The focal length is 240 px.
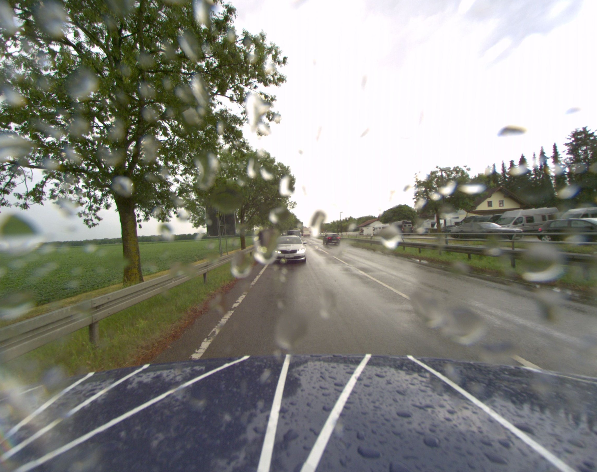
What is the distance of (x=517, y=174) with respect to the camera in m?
52.4

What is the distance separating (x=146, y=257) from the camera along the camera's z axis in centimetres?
3360

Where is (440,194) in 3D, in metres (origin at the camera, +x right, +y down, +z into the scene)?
(20.59, -6.09, 35.36)

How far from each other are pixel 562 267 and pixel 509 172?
63.8m

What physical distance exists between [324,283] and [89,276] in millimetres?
19979

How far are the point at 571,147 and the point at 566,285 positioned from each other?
186ft

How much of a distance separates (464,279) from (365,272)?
4416mm

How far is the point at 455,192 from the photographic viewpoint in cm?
3150

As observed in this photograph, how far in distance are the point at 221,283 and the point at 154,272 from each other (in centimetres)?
1546

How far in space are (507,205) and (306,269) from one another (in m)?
52.5

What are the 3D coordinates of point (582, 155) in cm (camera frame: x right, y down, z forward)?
(4931, -1407, 4334)

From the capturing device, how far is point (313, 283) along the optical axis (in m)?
7.73

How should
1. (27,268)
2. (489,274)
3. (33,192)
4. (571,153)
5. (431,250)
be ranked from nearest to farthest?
(33,192)
(489,274)
(431,250)
(27,268)
(571,153)

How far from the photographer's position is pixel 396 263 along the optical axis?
1162cm

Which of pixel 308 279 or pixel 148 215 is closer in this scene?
pixel 308 279

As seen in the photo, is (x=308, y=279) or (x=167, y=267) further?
(x=167, y=267)

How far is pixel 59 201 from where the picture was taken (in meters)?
10.0

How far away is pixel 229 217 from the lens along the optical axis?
15.8m

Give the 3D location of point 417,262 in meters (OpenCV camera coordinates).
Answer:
(6.65, 1.50, 13.57)

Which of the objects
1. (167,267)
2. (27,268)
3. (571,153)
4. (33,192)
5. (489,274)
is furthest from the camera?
(571,153)

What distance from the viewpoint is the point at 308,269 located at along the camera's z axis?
1071 centimetres

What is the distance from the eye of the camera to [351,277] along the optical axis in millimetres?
8626

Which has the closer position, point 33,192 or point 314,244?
point 33,192
